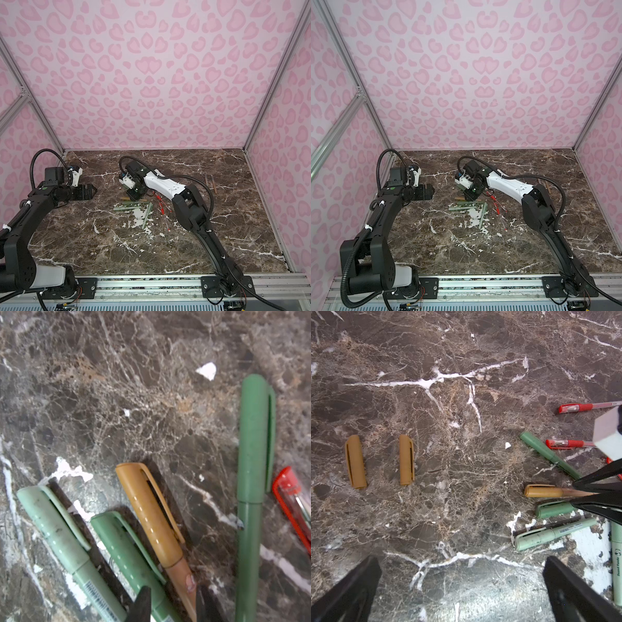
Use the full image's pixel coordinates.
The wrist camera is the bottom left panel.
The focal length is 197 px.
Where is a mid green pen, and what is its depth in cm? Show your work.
Location: (133, 565)
Edge pixels: (131, 588), (158, 570)
Apparent size = √((158 − 131)² + (588 − 570)²) = 32 px
Physical size ≈ 1.7 cm
Depth = focal length × physical size / apparent size = 197 × 1.7 / 32 = 10.5 cm
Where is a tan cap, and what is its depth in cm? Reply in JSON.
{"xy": [151, 511], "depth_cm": 10.7}
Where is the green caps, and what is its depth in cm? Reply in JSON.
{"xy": [256, 438], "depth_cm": 9.6}
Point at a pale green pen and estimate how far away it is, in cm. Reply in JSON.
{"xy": [75, 559], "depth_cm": 11.5}
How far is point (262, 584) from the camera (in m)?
0.11
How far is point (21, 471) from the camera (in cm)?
13.4
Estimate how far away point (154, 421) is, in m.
0.12
